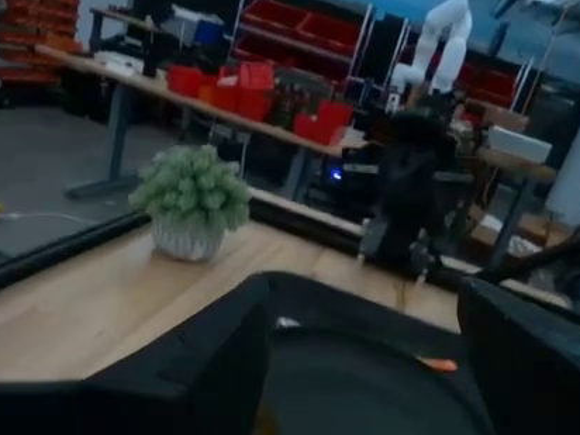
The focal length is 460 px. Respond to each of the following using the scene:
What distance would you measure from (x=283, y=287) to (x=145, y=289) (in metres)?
0.165

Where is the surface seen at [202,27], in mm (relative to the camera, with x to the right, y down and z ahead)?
(-791, -1731, 4251)

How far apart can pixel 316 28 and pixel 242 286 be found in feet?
14.812

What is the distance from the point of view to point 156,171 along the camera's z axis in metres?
0.573

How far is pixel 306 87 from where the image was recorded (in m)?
2.341

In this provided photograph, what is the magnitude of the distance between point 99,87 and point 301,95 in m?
2.989

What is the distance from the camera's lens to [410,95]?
2.323m

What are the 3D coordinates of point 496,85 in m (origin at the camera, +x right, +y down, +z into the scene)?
(1.886, -1.213, 4.009)

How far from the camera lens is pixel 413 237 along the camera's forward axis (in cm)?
76.3

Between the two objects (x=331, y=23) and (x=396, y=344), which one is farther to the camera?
(x=331, y=23)

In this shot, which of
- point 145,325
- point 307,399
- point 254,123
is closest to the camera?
point 307,399

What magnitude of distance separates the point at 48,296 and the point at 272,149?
237.4cm

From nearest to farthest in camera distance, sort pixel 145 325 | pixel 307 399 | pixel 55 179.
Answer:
pixel 307 399 → pixel 145 325 → pixel 55 179

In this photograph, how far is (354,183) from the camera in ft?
2.088

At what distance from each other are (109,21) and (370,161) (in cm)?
498.3

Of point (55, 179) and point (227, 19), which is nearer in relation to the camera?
point (55, 179)

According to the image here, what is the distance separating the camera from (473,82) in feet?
13.167

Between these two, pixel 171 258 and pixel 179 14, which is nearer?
pixel 171 258

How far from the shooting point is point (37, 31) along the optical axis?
4.307m

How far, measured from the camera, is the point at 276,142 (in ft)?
9.058

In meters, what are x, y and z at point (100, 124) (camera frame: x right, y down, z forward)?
(-1.772, -0.876, 4.483)

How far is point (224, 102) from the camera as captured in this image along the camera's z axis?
2.378m

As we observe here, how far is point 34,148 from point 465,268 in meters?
3.399
